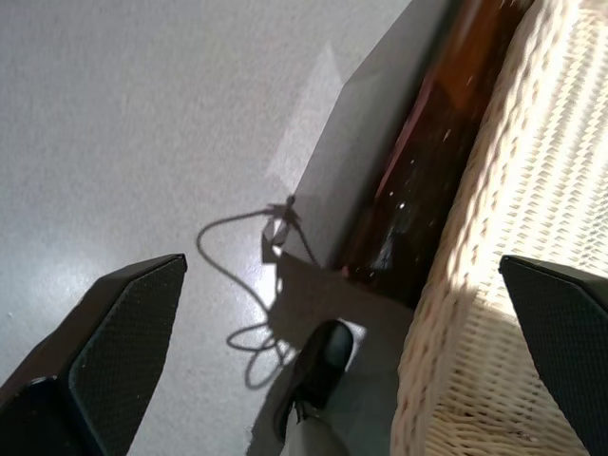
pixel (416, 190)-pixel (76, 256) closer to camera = pixel (416, 190)
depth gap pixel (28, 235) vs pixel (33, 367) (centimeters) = 50.8
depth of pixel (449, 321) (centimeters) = 17.8
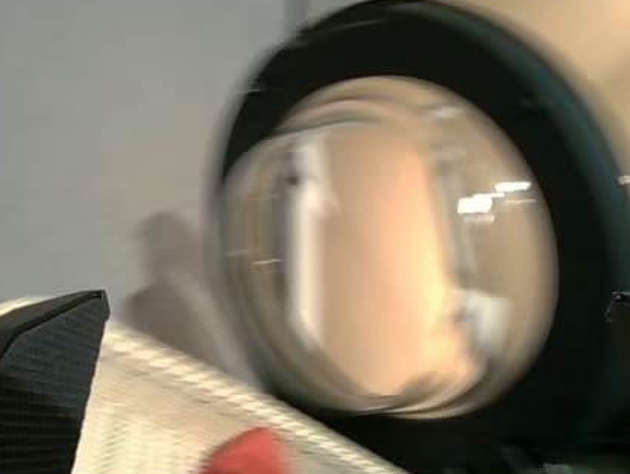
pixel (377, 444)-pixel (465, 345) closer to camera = pixel (465, 345)
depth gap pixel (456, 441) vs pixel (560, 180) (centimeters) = 10.0
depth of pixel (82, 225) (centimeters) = 87.3
